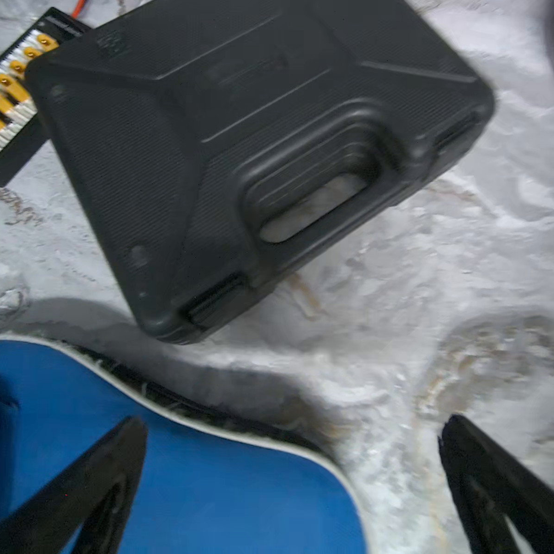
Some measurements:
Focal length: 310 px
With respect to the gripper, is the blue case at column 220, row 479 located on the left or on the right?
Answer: left
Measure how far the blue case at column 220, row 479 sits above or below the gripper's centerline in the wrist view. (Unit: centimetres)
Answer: down by 6 cm
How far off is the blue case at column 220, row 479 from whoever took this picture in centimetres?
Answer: 15 cm
